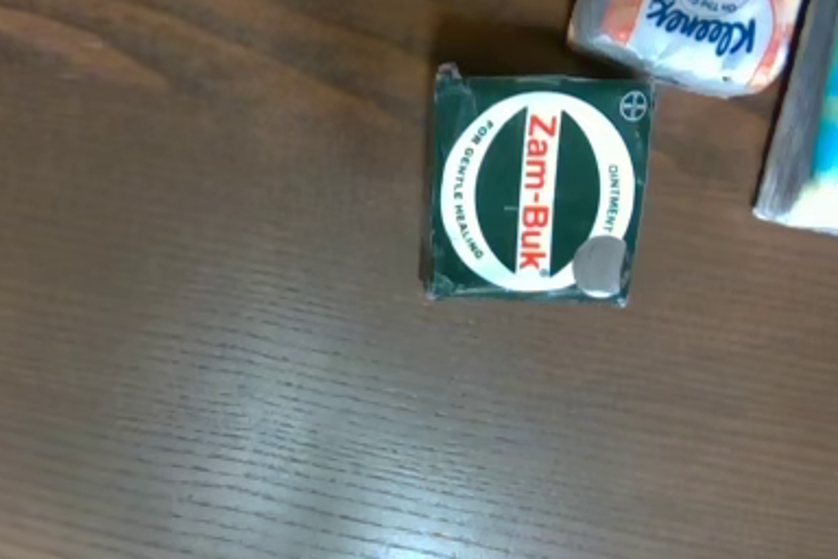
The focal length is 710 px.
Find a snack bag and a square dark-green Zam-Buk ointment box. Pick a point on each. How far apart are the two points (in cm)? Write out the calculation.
Snack bag: pixel (703, 38), depth ≈ 18.6 cm
Square dark-green Zam-Buk ointment box: pixel (540, 167), depth ≈ 20.0 cm
Offset across the image ≈ 5.0 cm
Depth offset = 20.0 - 18.6 = 1.4 cm
Straight-line distance = √(offset across the image² + depth offset²) = √(5.0² + 1.4²) = 5.2 cm
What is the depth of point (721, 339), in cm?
23.6
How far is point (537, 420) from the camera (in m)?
0.25
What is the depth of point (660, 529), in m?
0.26
